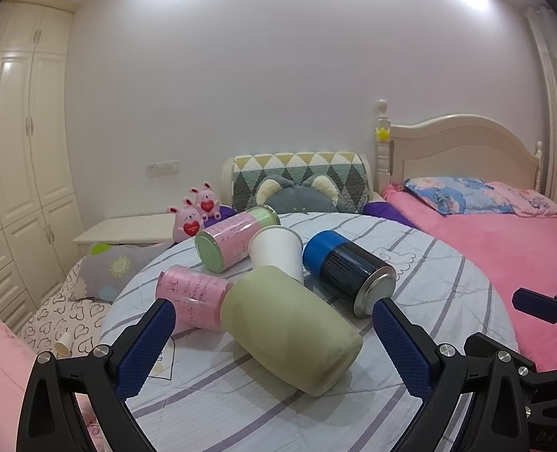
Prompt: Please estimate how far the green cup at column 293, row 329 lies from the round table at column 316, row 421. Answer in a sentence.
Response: distance from the green cup at column 293, row 329 to the round table at column 316, row 421 is roughly 7.8 centimeters

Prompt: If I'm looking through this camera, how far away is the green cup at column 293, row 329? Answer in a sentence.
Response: The green cup at column 293, row 329 is at a depth of 15.4 centimeters.

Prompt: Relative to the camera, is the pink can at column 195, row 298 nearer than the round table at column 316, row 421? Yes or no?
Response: no

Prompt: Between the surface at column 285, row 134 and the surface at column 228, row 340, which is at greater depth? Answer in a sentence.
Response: Between the surface at column 285, row 134 and the surface at column 228, row 340, the greater distance from the camera belongs to the surface at column 285, row 134.

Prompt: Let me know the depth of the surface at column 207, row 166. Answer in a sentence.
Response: The camera depth at the surface at column 207, row 166 is 130.3 centimeters.

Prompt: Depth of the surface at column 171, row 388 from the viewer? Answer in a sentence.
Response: Judging by eye, the surface at column 171, row 388 is 15.3 centimeters from the camera.

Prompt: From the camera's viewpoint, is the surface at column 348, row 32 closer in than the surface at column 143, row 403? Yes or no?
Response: no

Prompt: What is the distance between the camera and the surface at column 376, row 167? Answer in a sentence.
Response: From where the picture was taken, the surface at column 376, row 167 is about 122.8 centimeters away.

